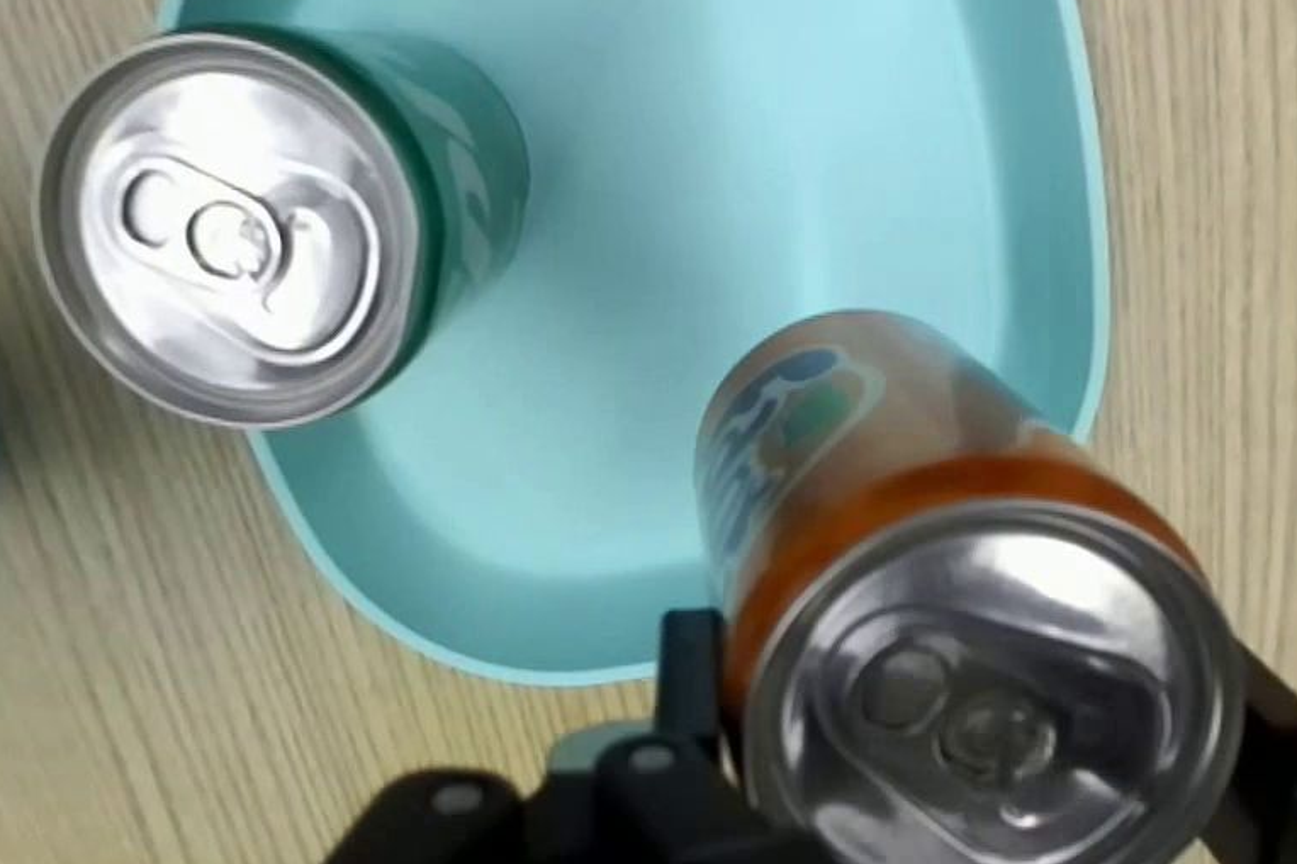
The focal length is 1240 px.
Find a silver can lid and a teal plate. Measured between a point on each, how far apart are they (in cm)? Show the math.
Silver can lid: pixel (231, 211), depth ≈ 17.2 cm
Teal plate: pixel (805, 109), depth ≈ 27.5 cm
Gap across the image ≈ 10.2 cm
Depth gap = 27.5 − 17.2 = 10.3 cm
Distance = √(gap across the image² + depth gap²) = √(10.2² + 10.3²) = 14.5 cm
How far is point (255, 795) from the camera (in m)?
0.331
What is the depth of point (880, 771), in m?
0.141
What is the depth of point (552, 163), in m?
0.276
